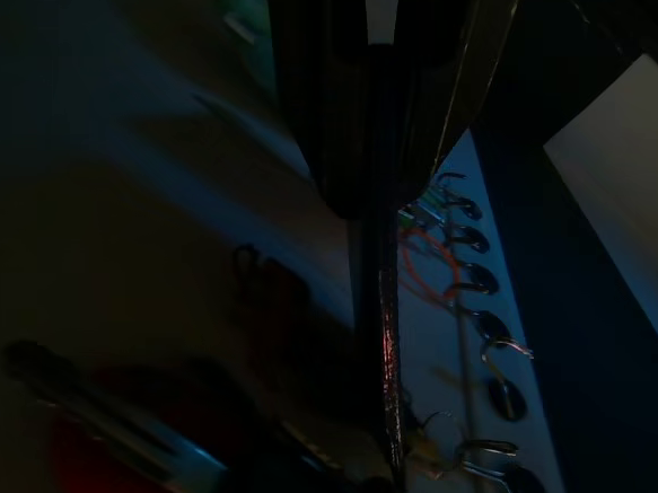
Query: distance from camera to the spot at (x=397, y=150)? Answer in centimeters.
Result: About 7.6 centimeters.
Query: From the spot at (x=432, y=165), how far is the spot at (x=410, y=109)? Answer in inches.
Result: About 0.4 inches.
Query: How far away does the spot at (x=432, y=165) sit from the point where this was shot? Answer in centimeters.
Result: About 7.8 centimeters.
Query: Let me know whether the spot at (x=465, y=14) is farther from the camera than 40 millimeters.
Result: Yes.
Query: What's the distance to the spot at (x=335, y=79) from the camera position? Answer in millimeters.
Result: About 68 millimeters.
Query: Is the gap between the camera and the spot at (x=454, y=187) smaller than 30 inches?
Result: Yes.
